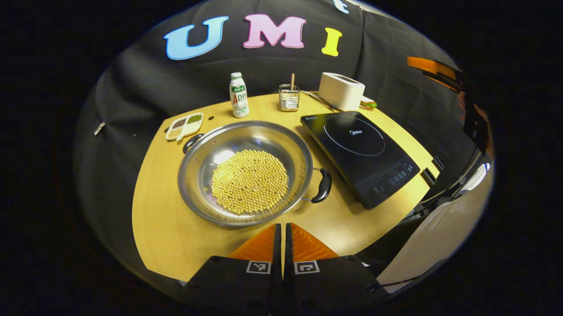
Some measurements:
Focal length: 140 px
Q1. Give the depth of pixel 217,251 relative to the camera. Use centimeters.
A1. It's 19.4 centimeters away.

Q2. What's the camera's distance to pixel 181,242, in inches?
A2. About 7.5 inches.

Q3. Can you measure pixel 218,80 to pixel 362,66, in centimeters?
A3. Around 89.9 centimeters, point to point.

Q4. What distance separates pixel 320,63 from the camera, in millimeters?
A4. Somewhere near 633 millimeters.

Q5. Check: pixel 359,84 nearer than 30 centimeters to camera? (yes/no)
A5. no

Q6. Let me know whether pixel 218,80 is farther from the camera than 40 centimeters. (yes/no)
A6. yes

